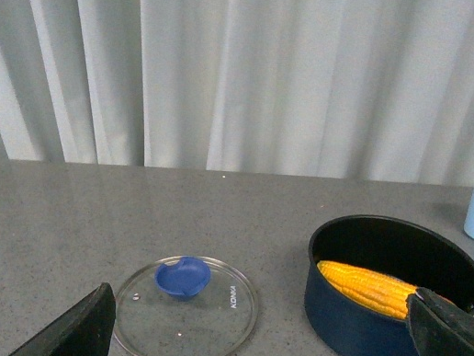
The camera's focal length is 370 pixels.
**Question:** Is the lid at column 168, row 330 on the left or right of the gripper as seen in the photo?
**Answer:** Left.

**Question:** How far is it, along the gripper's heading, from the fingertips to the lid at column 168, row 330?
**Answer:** 204 millimetres.

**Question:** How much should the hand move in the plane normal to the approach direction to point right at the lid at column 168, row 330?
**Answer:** Left by 68 millimetres, down by 228 millimetres.

